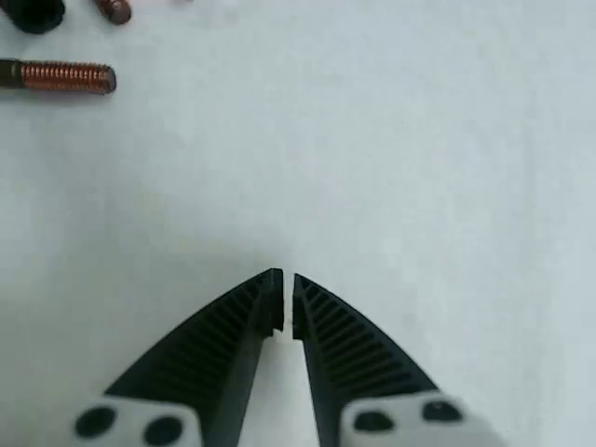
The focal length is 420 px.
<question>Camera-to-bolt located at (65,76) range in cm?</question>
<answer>14.2</answer>
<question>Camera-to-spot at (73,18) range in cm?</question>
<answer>15.5</answer>
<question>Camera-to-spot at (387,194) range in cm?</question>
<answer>15.9</answer>
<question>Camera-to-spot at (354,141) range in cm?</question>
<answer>16.0</answer>
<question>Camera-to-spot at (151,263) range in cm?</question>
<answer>15.0</answer>
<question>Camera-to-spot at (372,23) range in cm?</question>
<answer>16.5</answer>
